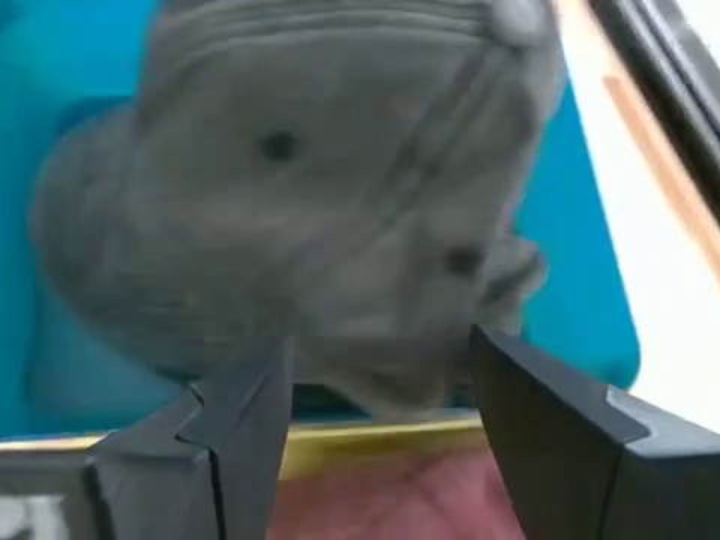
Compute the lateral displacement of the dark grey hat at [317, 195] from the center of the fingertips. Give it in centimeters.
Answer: Left: 1.7 centimeters
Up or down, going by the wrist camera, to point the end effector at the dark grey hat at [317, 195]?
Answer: Up
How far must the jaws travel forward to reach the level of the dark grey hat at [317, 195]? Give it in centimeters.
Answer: 1.6 centimeters
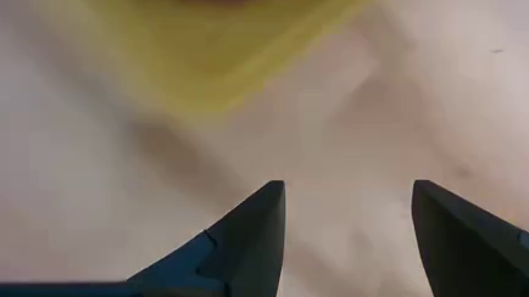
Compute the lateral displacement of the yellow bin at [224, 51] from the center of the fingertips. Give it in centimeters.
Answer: Left: 5.2 centimeters
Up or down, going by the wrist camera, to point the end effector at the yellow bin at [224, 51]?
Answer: Up
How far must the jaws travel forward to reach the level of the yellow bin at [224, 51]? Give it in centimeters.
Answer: 7.7 centimeters
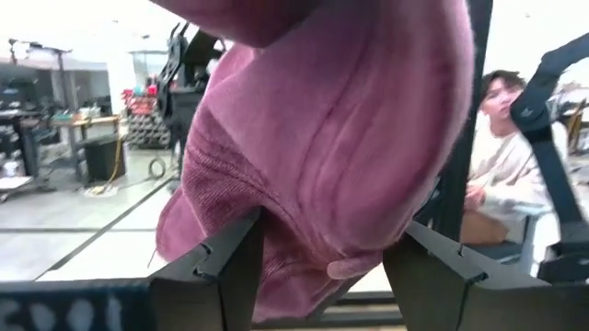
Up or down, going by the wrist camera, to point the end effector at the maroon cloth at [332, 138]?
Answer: Up
